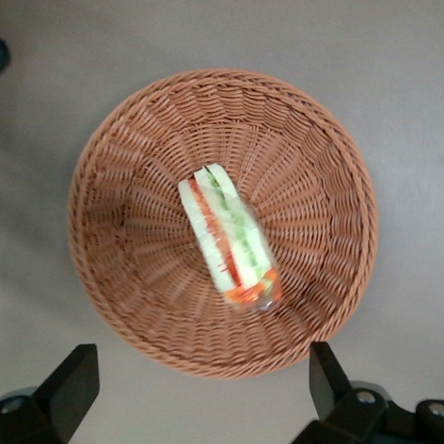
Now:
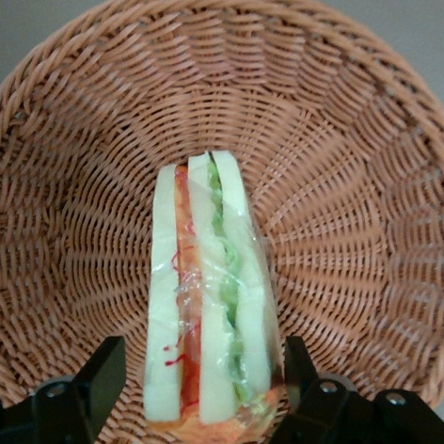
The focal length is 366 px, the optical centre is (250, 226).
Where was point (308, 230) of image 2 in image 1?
[275, 197]
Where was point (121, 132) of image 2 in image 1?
[148, 168]
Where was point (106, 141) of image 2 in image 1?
[140, 176]
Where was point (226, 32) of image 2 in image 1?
[196, 97]
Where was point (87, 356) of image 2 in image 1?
[162, 310]
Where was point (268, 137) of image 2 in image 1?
[237, 148]
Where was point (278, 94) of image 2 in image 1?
[236, 120]
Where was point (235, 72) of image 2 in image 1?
[207, 115]
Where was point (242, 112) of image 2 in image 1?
[217, 137]
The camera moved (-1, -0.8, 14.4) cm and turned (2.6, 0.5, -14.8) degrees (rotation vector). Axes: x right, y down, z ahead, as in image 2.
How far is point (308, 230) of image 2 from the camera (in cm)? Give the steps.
Same point in image 1: (275, 197)
Lens distortion: small
Corrected for the turn = (275, 197) rotated by (-2.6, -0.5, 14.8) degrees = (276, 220)
Disparity in x = 276 - 308 = -32 px
Pixels from centre = 276 - 250 = 26 px
Depth = (focal length * move right - pixels from centre * move ahead) / disparity = (366 * (-1) - 26 * 14.4) / (-32) = (-366 - 374.4) / (-32) = -740.4 / (-32) = 23.1 cm
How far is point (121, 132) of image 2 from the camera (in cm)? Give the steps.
Same point in image 1: (148, 168)
Lens distortion: small
Corrected for the turn = (148, 168) rotated by (-2.6, -0.5, 14.8) degrees = (161, 160)
Disparity in x = 161 - 121 = 40 px
Pixels from centre = 161 - 250 = -89 px
Depth = (focal length * move right - pixels from centre * move ahead) / disparity = (366 * (-1) - (-89) * 14.4) / 40 = (-366 - (-1281.6)) / 40 = 915.6 / 40 = 22.9 cm
